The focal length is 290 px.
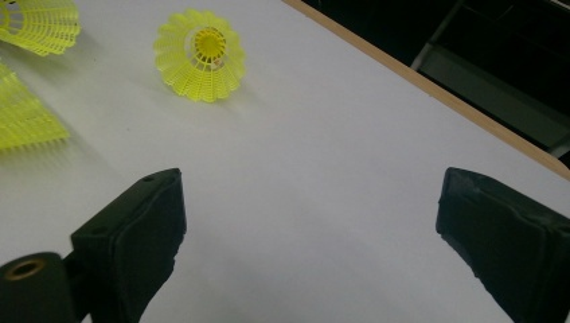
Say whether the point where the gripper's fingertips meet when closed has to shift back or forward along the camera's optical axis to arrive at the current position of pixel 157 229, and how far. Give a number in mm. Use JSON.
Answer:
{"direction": "back", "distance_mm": 37}

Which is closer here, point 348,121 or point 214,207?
point 214,207

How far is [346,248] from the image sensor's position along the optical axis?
0.178 metres

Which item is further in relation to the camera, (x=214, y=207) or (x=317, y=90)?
(x=317, y=90)

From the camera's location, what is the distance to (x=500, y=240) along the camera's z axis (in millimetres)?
71

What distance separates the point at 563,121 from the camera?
4.303 feet

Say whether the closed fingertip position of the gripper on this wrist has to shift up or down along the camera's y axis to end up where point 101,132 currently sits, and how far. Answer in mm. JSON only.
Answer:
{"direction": "up", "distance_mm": 24}

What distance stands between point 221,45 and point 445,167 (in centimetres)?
22.5

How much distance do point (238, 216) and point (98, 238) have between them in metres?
0.115

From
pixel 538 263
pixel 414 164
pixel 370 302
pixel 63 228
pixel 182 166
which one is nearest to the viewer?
pixel 538 263

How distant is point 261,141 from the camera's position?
217 mm

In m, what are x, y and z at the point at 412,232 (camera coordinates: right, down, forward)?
(0.089, 0.050, 0.204)

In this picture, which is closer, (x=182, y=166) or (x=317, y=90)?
(x=182, y=166)

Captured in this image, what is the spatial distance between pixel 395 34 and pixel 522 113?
71.0 cm

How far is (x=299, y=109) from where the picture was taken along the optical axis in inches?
10.16

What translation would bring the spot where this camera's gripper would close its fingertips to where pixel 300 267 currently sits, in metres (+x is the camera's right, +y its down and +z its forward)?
(0.000, 0.052, 0.049)

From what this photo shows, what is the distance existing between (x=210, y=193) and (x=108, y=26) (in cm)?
19.5

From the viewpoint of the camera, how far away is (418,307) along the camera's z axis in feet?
0.549

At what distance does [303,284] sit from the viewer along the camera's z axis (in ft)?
0.510

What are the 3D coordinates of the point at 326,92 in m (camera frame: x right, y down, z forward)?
(0.041, -0.069, 0.291)

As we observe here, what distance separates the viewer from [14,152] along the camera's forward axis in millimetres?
156

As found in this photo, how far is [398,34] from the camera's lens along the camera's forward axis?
1.464 metres

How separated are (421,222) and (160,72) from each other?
232 mm

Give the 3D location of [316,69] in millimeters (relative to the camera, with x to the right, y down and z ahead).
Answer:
(35, -99, 315)

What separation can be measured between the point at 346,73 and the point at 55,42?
263 mm

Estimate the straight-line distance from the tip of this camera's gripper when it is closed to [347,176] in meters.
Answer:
0.115

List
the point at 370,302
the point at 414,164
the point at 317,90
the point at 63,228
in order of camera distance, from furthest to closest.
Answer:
the point at 317,90
the point at 414,164
the point at 370,302
the point at 63,228
